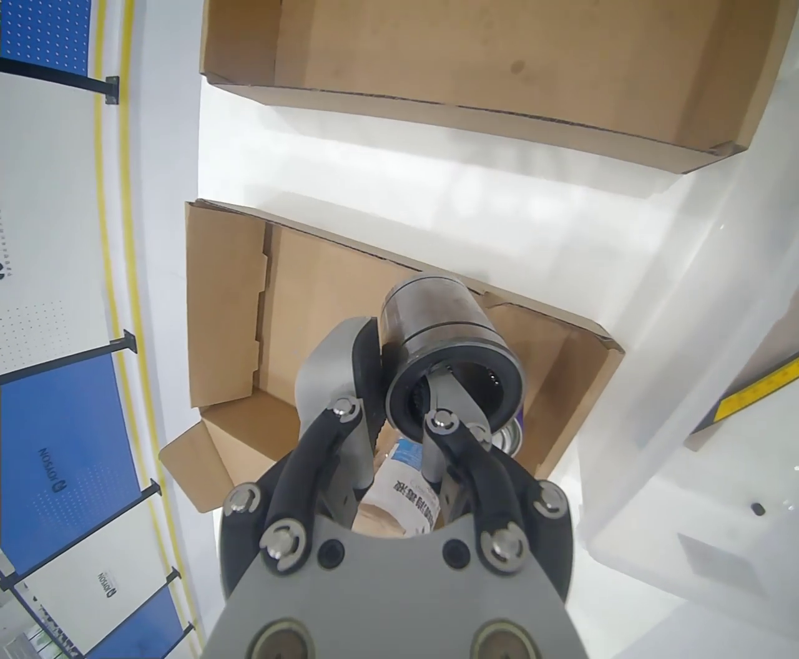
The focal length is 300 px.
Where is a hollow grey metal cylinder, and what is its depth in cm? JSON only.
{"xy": [434, 323], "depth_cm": 11.7}
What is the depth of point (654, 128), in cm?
16.6
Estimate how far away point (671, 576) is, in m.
0.155
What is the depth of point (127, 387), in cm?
209.9
